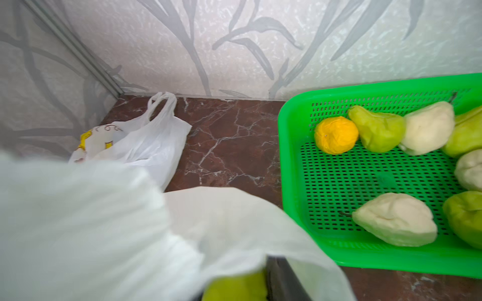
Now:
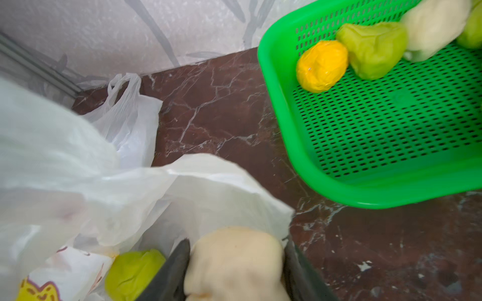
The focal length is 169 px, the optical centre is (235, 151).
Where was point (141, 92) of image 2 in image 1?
[175, 113]
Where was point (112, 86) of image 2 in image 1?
[152, 101]
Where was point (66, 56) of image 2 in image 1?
[121, 66]
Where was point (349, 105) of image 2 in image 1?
[343, 172]
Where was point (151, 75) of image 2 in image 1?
[186, 99]
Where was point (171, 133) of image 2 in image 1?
[193, 155]
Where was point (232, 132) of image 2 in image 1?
[244, 169]
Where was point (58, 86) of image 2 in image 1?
[107, 86]
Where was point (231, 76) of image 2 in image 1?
[252, 120]
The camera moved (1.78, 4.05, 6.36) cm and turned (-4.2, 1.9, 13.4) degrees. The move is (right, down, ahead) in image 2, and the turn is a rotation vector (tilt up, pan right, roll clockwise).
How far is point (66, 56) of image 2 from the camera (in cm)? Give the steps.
In image 1: (121, 66)
Lens distortion: small, but non-square pixels can throw off triangulation
Estimated depth ≈ 46.9 cm
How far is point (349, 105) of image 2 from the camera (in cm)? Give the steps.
In image 1: (343, 172)
Lens distortion: small
Corrected for the turn = (343, 172) rotated by (4.2, -1.9, -13.4) degrees = (336, 135)
Disparity in y = 135 - 105 = 30 px
Pixels from centre = 135 - 151 = -16 px
Depth = (focal length · move down - pixels from centre · move ahead) / disparity = (169 · 4.05 - (-16) · 6.36) / 30 = (684.45 - (-101.76)) / 30 = 786.21 / 30 = 26.2 cm
